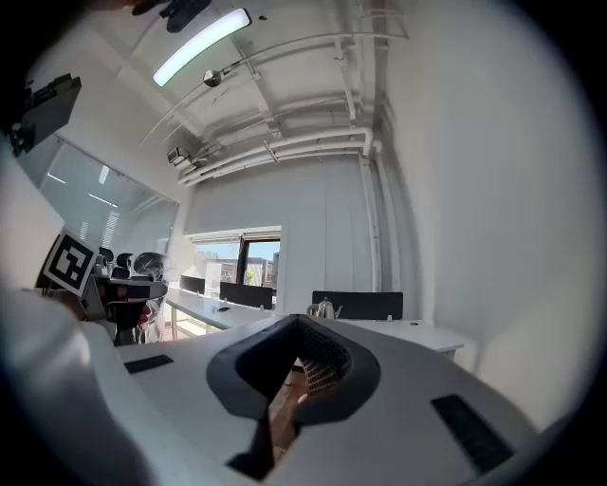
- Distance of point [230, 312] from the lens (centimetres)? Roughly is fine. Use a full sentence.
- In this image, the depth of point [230, 312] is roughly 118 centimeters.
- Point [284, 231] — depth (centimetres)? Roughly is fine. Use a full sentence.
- The estimated depth of point [284, 231] from the camera is 174 centimeters.
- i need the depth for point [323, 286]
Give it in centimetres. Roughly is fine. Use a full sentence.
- From the viewpoint of this photo, point [323, 286] is 150 centimeters away.
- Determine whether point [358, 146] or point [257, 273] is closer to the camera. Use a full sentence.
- When point [358, 146] and point [257, 273] are compared by distance to the camera, the closer is point [358, 146].
